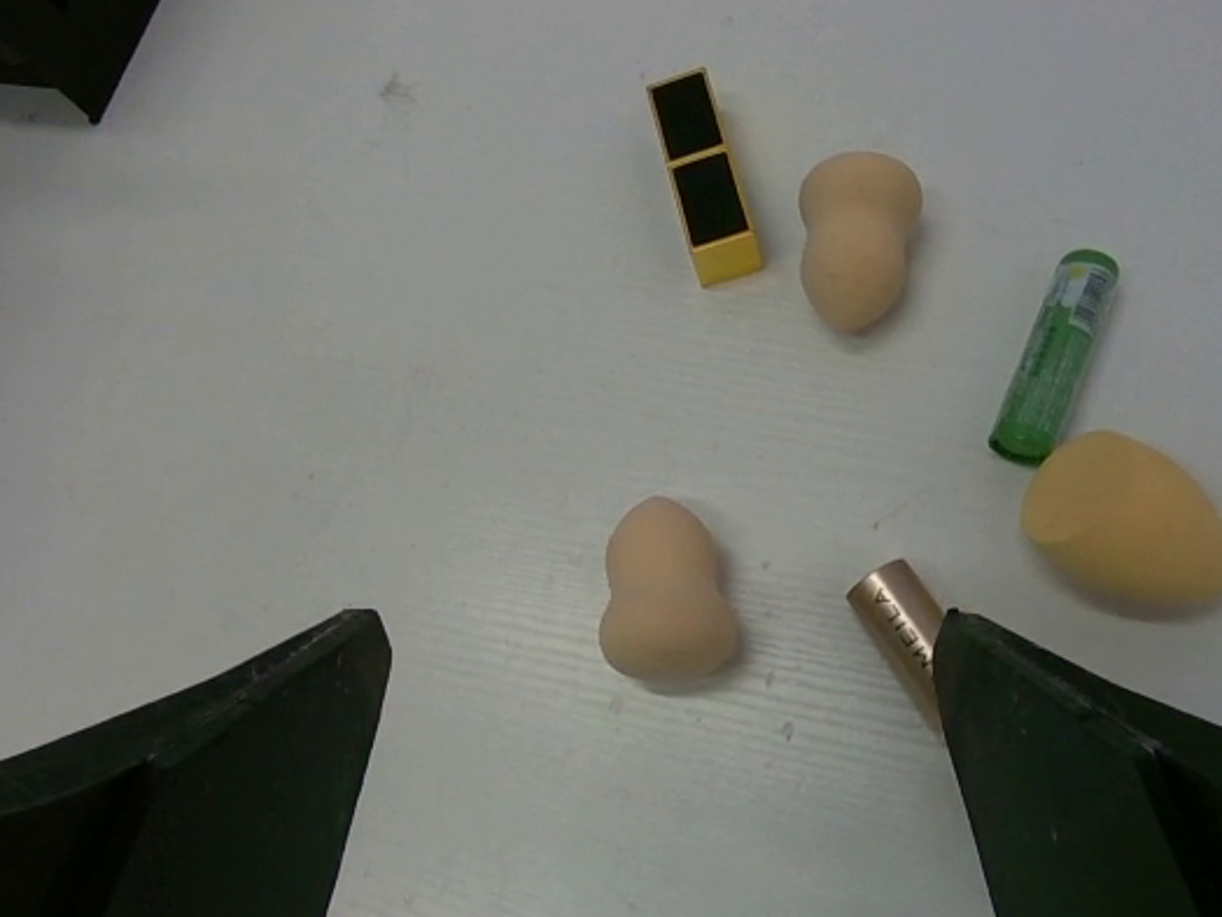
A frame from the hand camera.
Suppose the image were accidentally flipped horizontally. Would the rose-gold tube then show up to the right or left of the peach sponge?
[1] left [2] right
1
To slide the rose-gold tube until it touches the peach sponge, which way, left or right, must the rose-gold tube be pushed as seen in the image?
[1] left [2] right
1
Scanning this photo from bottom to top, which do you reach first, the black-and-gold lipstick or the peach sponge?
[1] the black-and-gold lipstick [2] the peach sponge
2
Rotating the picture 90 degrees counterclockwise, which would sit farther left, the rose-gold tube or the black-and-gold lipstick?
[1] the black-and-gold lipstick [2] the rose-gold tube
1
